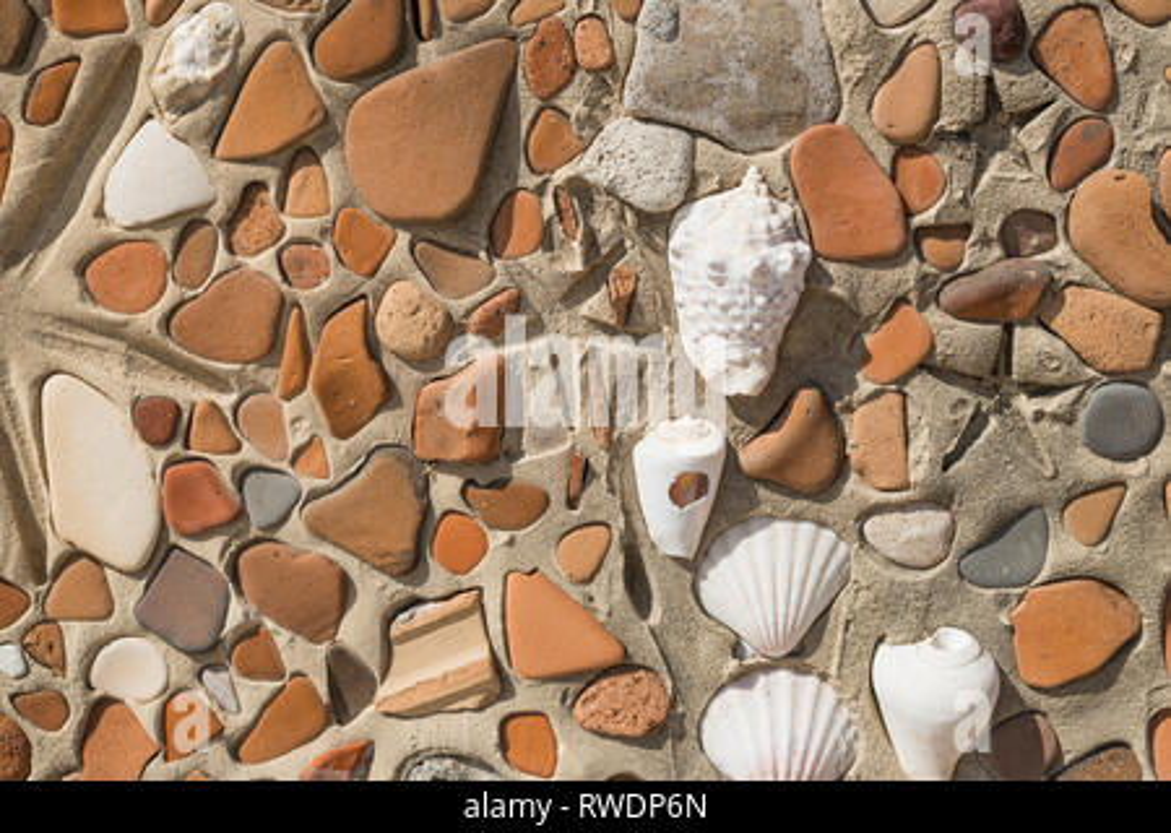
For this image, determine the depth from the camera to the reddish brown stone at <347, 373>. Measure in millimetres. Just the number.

632

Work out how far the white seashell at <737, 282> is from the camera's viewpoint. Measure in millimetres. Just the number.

597

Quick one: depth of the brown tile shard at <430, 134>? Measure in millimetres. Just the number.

618

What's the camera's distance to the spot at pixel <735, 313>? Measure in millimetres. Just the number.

599

